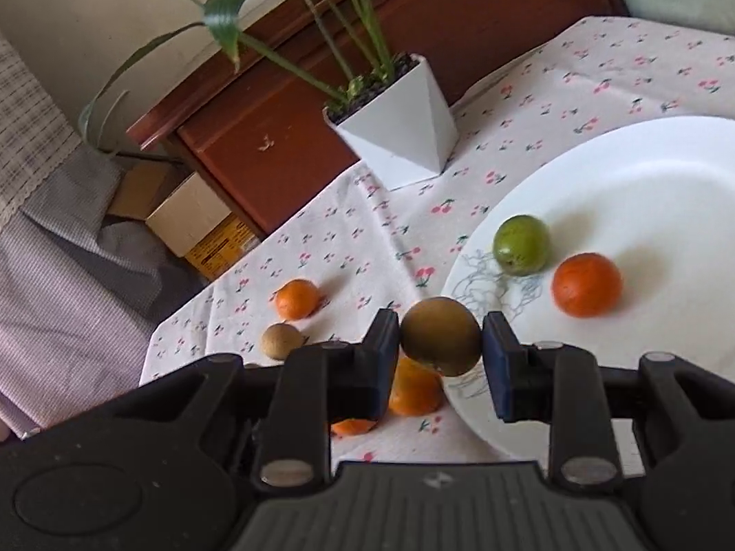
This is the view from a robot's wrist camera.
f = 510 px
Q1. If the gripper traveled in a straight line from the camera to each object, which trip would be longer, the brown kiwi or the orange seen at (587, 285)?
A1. the orange

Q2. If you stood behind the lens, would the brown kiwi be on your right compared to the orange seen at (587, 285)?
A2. no

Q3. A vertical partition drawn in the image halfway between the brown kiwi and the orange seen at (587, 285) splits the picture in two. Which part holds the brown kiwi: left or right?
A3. left

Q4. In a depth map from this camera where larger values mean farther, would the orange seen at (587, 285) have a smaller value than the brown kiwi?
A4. no

